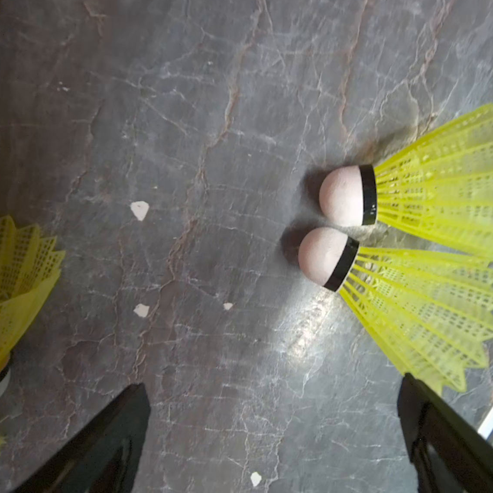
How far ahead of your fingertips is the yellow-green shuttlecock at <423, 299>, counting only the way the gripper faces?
3.3 cm
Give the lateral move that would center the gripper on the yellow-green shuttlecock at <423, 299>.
right 6.1 cm
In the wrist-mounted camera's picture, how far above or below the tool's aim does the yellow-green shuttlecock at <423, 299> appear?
up 1.1 cm
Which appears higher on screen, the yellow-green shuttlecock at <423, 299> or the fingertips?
the yellow-green shuttlecock at <423, 299>
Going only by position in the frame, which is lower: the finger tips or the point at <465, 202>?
the finger tips
